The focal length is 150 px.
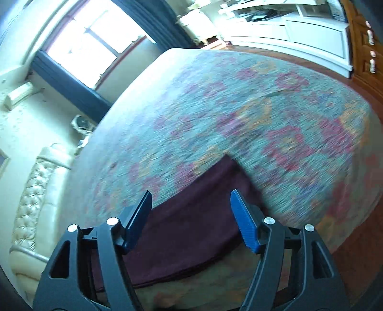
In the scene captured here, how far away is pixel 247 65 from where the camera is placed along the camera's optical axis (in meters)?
0.410

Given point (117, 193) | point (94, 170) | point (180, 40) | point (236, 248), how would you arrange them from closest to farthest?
point (236, 248) < point (117, 193) < point (94, 170) < point (180, 40)

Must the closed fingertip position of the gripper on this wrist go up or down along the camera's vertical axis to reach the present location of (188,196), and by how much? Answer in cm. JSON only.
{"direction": "down", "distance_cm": 4.6}

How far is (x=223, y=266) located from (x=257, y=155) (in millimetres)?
212

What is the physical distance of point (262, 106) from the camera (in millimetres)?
304

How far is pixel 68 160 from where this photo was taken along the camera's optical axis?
152.0 centimetres

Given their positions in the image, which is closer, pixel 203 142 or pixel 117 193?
pixel 203 142

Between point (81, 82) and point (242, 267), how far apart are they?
345.5 cm

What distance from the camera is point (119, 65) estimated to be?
2354 millimetres

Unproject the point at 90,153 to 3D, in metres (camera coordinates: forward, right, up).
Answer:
(1.074, -0.877, 0.015)

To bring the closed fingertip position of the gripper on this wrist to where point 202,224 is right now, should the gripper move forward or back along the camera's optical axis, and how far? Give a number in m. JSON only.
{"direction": "forward", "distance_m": 0.112}

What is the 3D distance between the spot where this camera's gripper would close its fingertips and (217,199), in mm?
138

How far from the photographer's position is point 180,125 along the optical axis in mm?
426

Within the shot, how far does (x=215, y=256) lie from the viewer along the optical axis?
0.651 feet

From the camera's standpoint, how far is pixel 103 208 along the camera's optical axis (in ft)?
1.586

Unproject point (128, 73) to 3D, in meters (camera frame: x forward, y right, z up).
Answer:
(2.496, -1.284, 1.688)

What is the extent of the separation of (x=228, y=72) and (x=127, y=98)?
971 millimetres

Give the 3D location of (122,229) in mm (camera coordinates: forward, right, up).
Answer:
(73, -40, -44)

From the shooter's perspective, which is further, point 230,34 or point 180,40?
point 180,40

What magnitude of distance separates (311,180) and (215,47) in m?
2.459

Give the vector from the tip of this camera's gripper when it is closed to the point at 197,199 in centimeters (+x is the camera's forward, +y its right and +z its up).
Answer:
(14.3, 1.2, -4.8)

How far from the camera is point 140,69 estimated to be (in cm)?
253.7

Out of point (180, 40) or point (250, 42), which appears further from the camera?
point (180, 40)

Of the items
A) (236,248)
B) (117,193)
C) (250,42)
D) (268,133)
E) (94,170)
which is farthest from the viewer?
(250,42)

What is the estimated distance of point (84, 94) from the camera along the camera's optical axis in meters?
2.233

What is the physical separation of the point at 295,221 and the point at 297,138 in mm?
150

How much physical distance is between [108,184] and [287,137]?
0.642m
